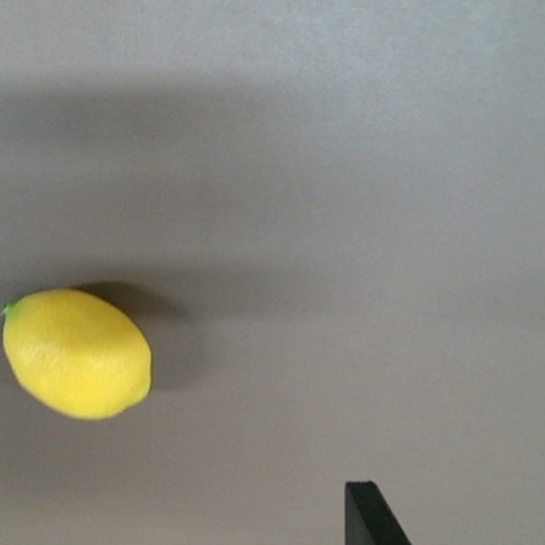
- Within 4 centimetres, is the end effector aimed at the lemon?
- no
- From this vantage point, how far off is the lemon?
- roughly 31.2 centimetres
